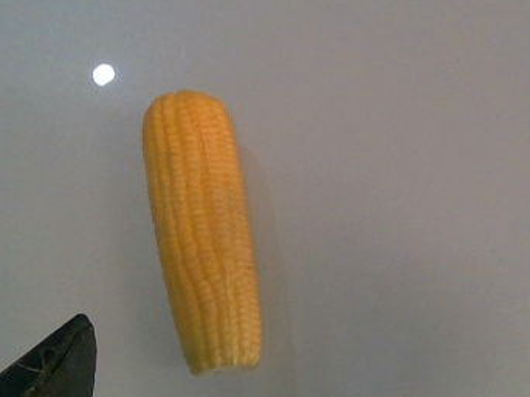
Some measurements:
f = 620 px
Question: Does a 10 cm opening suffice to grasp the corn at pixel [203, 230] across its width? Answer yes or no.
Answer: Yes

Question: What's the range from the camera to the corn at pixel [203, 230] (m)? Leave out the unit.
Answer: 0.300

